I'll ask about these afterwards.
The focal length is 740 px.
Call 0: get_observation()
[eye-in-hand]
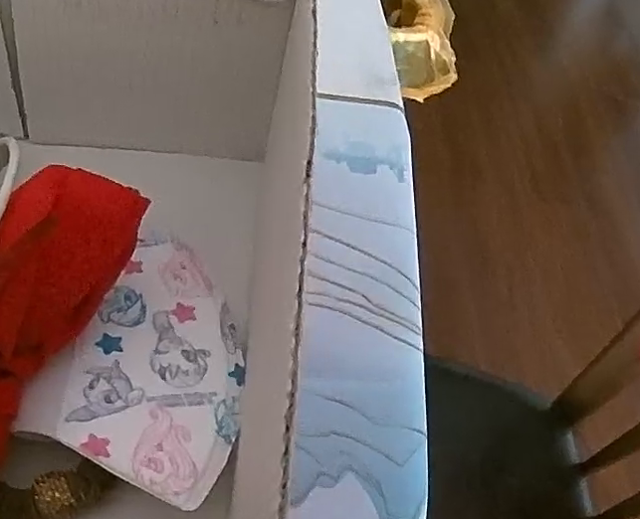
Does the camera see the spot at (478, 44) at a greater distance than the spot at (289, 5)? Yes.
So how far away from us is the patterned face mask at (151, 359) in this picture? 23.2cm.
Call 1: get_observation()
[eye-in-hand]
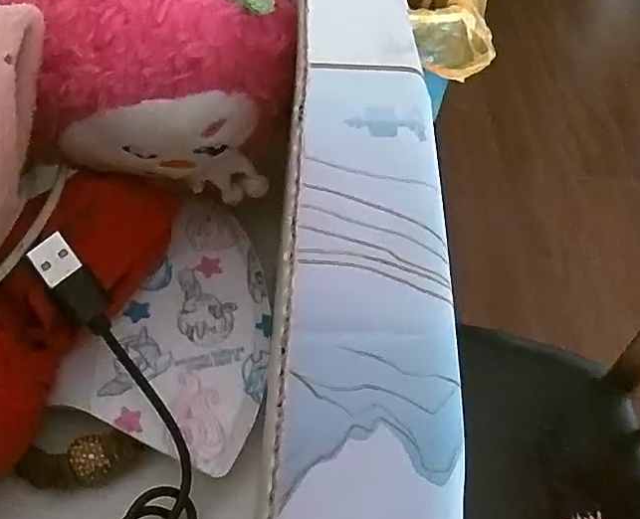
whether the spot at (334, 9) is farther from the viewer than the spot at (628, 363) No.
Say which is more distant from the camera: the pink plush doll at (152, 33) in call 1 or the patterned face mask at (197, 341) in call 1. The patterned face mask.
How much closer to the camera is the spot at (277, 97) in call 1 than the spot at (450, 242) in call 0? 109.1cm.
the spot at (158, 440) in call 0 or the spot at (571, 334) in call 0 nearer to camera The spot at (158, 440) in call 0.
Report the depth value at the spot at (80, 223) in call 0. 21.6cm.
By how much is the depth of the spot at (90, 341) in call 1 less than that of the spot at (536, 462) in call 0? 37.9cm.
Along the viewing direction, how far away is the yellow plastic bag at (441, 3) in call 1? 128.7cm.
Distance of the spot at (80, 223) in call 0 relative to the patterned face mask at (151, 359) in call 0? 5.0cm.
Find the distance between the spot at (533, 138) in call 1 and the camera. 142.8cm.
